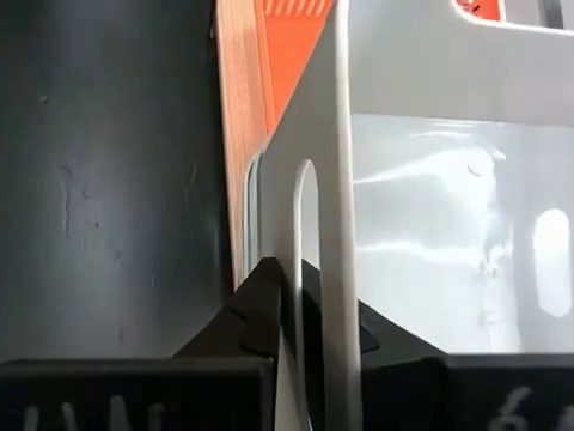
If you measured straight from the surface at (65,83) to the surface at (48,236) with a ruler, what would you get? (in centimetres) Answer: 11.4cm.
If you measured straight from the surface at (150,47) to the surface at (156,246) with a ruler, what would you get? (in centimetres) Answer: 15.4cm.
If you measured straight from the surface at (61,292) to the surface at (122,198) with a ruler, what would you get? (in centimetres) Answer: 7.9cm.
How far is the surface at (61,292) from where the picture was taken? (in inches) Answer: 10.3in.
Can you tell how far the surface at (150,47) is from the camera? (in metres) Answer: 0.294m.
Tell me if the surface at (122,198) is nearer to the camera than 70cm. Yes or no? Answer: Yes.
